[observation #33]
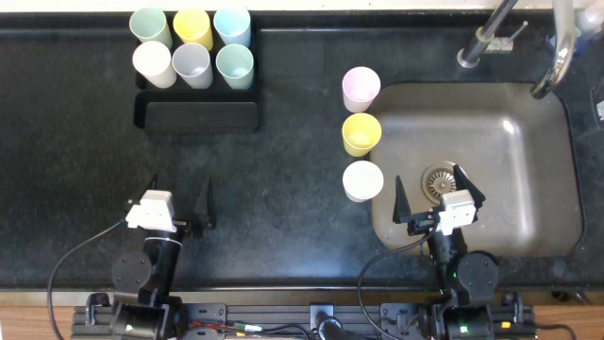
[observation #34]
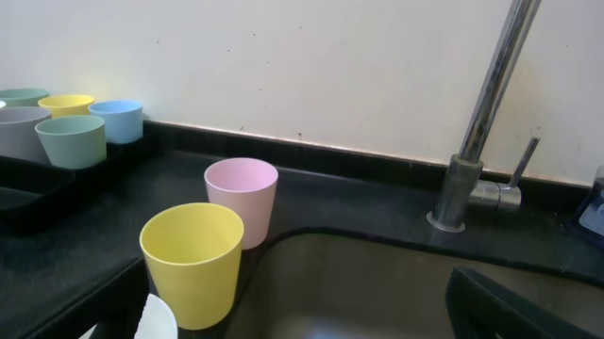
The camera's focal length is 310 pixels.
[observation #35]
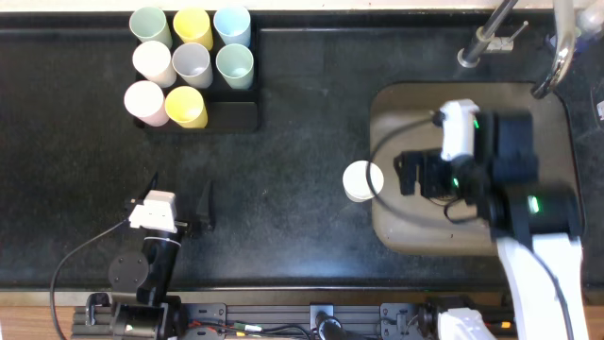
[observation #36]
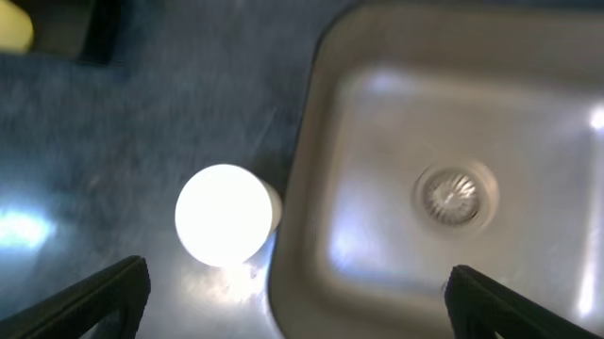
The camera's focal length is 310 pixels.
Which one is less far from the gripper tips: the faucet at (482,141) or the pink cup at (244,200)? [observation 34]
That would be the pink cup.
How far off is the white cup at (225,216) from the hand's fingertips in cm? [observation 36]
I estimate 13.3 centimeters.
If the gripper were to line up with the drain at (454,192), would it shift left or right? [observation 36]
I'd say right.
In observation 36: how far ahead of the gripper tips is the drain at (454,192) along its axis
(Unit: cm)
17.1 centimeters in the pointing direction.
